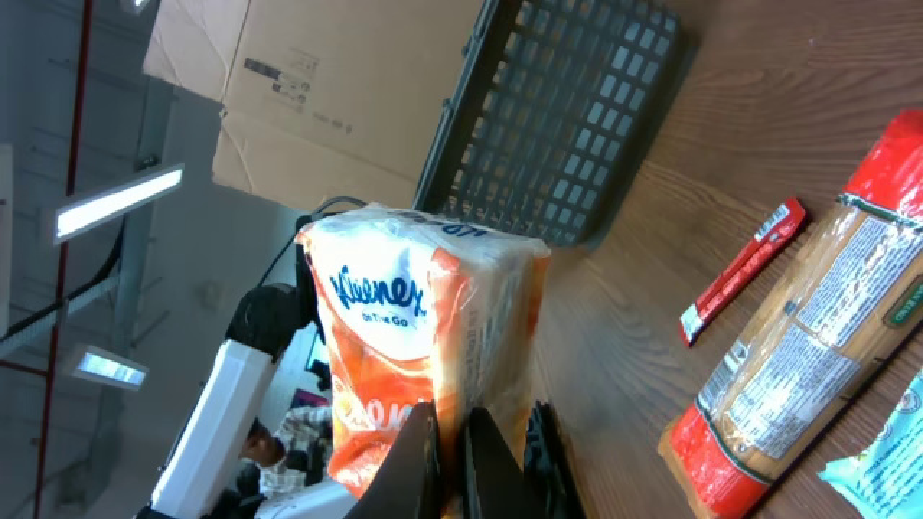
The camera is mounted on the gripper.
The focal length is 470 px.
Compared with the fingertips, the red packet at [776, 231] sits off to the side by 10.0 in to the right.
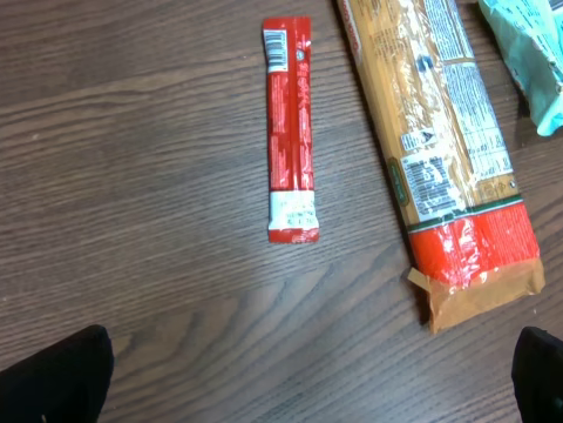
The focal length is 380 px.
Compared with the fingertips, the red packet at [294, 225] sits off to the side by 0.3 in to the left.
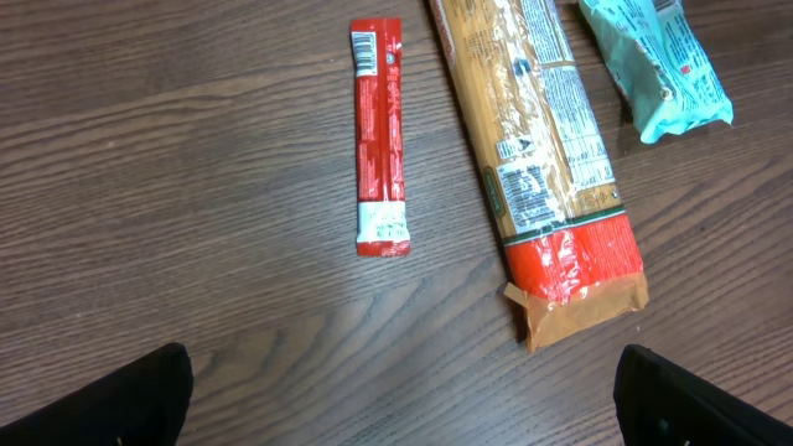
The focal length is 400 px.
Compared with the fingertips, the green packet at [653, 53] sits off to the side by 6.8 in to the right.
